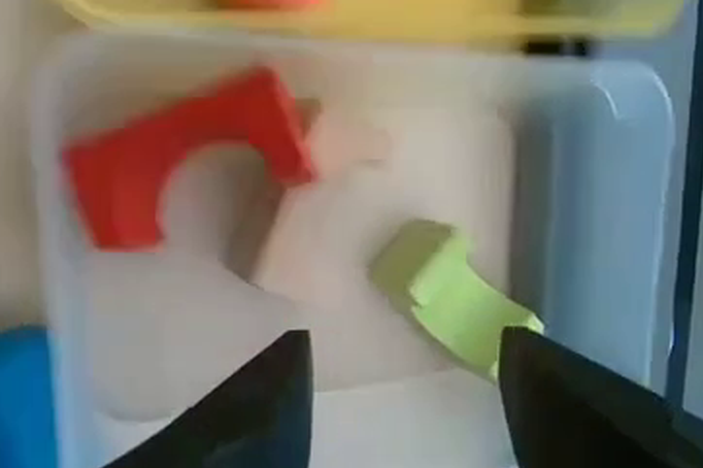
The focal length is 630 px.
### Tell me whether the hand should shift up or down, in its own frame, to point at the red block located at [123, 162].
Go up.

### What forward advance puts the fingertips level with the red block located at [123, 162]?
About 72 millimeters along the axis.

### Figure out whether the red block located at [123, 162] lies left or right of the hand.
Left for the red block located at [123, 162].

